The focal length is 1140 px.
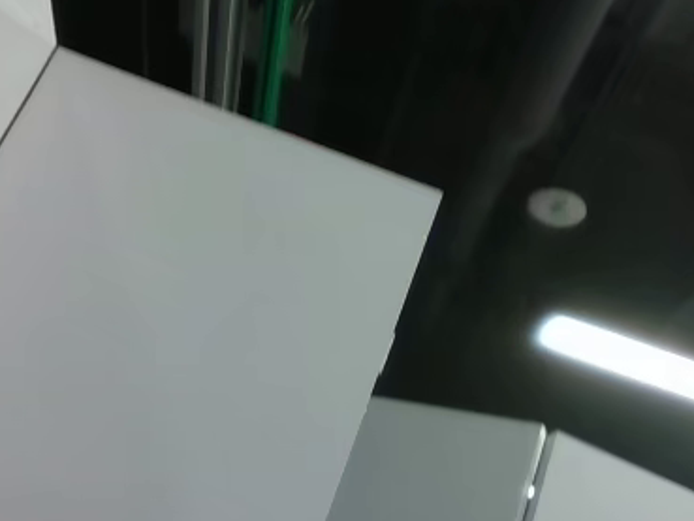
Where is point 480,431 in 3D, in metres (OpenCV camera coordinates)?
(0.180, 0.231, 1.544)

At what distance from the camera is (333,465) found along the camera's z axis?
93.9cm

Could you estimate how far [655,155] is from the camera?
369.9cm

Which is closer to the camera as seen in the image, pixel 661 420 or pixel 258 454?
pixel 258 454

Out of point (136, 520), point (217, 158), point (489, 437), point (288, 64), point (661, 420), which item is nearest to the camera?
point (136, 520)

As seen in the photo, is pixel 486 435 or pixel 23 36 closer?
pixel 23 36

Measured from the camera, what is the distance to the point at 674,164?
3.713 meters

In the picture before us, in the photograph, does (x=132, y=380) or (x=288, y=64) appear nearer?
(x=132, y=380)

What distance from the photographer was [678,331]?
4546 millimetres

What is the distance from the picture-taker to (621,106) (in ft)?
11.677

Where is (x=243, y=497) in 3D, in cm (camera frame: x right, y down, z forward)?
(-8.3, 19.1, 90.9)

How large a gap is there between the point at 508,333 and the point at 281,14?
2.493 metres

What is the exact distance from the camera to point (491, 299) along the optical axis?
15.929 feet

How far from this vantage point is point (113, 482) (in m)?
0.891

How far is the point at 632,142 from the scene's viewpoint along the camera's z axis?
368.7 centimetres

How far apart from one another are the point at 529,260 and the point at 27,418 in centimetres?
371.0

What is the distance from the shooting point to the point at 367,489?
1.536 metres

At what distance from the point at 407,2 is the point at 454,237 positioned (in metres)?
1.109

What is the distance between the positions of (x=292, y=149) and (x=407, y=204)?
0.117 meters

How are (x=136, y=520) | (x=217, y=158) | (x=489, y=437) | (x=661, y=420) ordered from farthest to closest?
(x=661, y=420), (x=489, y=437), (x=217, y=158), (x=136, y=520)

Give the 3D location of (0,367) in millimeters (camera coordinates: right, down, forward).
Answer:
(-279, 86, 912)

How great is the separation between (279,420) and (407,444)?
64.5cm

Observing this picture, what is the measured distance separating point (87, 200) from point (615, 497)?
0.841 meters
